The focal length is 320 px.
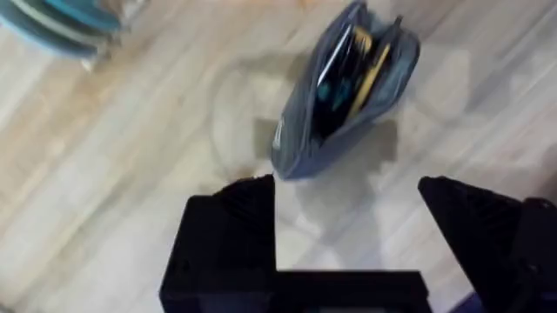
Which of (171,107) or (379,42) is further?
(171,107)

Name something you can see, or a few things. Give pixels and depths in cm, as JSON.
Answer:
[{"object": "yellow barrel", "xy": [372, 71], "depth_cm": 37.8}]

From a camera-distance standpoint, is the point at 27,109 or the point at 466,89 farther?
the point at 27,109

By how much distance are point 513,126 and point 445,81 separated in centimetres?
11.2

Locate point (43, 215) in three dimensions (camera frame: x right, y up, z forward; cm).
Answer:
(-35.4, -8.4, 48.1)

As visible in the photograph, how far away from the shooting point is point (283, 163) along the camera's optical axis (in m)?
0.39

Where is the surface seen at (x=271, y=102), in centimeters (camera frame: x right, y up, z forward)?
(-0.7, 8.0, 43.8)

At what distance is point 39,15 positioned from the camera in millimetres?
318

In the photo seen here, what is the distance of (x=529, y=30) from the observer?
1.340 ft

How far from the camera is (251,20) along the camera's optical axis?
0.42 m

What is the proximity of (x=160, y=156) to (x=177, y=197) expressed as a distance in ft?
0.22

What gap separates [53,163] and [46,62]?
146 mm

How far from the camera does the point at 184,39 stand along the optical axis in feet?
1.42

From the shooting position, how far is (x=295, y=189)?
45.5cm

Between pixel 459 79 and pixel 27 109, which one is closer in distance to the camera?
pixel 459 79

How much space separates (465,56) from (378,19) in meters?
0.13

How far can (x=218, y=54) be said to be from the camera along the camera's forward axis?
1.421 feet

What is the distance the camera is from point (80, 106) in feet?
1.49
